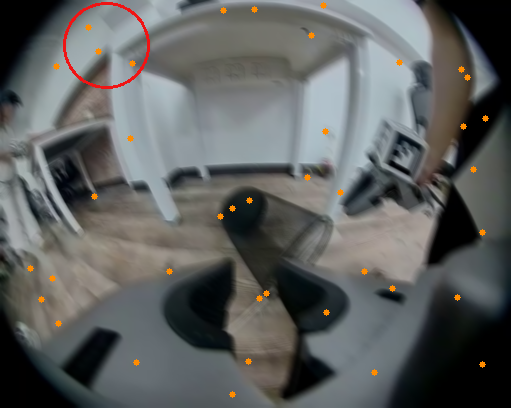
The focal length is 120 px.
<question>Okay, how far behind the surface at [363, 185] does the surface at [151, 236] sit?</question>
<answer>Around 22.8 cm.</answer>
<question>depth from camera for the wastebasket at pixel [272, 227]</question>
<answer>Around 49.2 cm.</answer>
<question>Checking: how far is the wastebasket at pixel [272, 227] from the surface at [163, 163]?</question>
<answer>Around 84.2 cm.</answer>
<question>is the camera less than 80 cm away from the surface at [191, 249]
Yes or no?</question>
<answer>Yes.</answer>
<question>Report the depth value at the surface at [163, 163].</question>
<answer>Around 70.6 cm.</answer>
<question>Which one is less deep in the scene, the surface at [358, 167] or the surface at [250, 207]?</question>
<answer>The surface at [250, 207].</answer>
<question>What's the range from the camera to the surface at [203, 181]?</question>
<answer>Around 89.7 cm.</answer>
